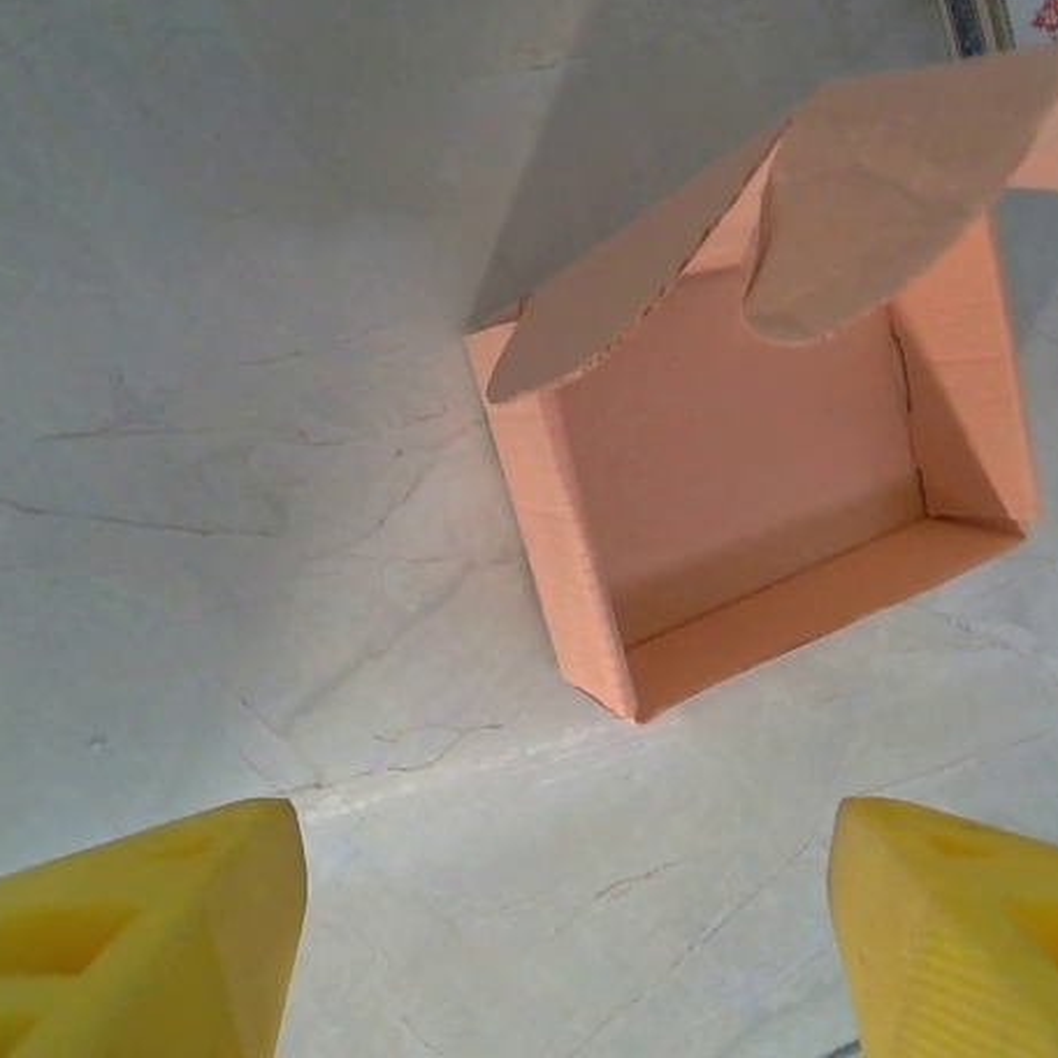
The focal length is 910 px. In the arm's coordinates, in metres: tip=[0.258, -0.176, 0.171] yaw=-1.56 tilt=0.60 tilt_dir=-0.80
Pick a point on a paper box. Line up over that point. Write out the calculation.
Paper box: at (755, 407)
Where the gripper would land: (295, 613)
Gap right in the picture ≈ 0.140 m
Gap up in the picture ≈ 0.053 m
Picture right, in the arm's axes = (cos(yaw), sin(yaw)) = (cos(-1.56), sin(-1.56)) = (0.011, -1.000)
Picture up, in the arm's axes = (-sin(yaw), cos(yaw)) = (1.000, 0.011)
Move = gap right · picture right + gap up · picture up = 0.140 · (0.011, -1.000) + 0.053 · (1.000, 0.011) = (0.055, -0.139) m
Target = tip + move = (0.258, -0.176) + (0.055, -0.139) = (0.313, -0.315) m
Distance to move = √(0.055² + (-0.139)²) = 0.149 m
Lined up before the move (within 0.02 m)? 0.149 ≥ 0.02, so no
